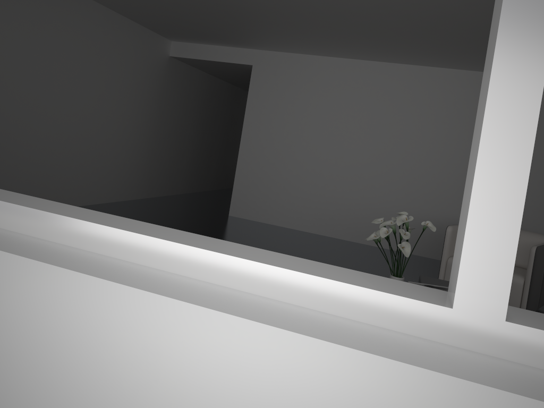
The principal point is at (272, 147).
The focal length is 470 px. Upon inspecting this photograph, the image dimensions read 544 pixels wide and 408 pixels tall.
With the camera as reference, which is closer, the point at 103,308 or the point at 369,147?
the point at 103,308

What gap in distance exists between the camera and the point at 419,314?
2.58 ft

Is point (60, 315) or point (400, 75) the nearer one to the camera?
point (60, 315)

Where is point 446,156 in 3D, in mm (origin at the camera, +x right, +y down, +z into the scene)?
(2284, 112, 6122)

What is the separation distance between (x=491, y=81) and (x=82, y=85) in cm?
552

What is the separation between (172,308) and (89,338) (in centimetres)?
28

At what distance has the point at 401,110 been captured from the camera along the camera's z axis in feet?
20.7

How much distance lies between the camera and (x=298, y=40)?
590 cm

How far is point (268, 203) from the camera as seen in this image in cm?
680

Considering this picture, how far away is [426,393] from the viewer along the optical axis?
1.08 meters

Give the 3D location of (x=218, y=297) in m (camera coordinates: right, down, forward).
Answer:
(-0.10, 0.26, 0.82)

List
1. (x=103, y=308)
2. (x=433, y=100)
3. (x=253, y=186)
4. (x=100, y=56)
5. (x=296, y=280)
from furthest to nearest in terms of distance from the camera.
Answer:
(x=253, y=186) → (x=433, y=100) → (x=100, y=56) → (x=103, y=308) → (x=296, y=280)

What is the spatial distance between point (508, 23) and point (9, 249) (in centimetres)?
99

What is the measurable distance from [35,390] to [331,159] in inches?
213

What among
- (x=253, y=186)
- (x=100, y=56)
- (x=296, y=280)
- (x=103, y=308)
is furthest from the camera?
(x=253, y=186)

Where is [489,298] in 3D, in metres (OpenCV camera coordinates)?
(0.35, 0.24, 0.76)

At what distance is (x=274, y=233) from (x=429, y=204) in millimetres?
2077

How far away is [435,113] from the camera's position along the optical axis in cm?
618

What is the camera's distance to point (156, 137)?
7373mm

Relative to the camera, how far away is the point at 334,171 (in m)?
6.53

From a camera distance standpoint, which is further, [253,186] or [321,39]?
[253,186]

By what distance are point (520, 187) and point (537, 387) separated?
0.29 metres

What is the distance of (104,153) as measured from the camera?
618 centimetres
